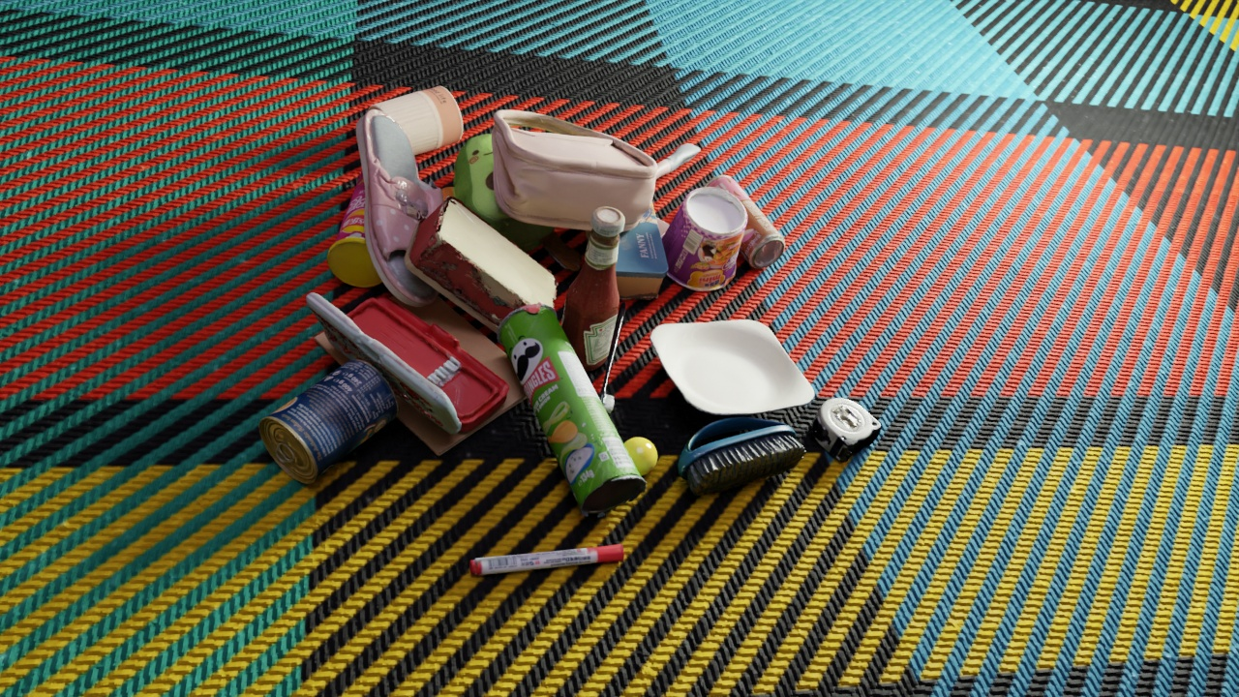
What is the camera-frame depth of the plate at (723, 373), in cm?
102.5
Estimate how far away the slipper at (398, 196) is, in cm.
104.3
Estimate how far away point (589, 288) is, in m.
0.933
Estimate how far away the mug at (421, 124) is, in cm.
124.9
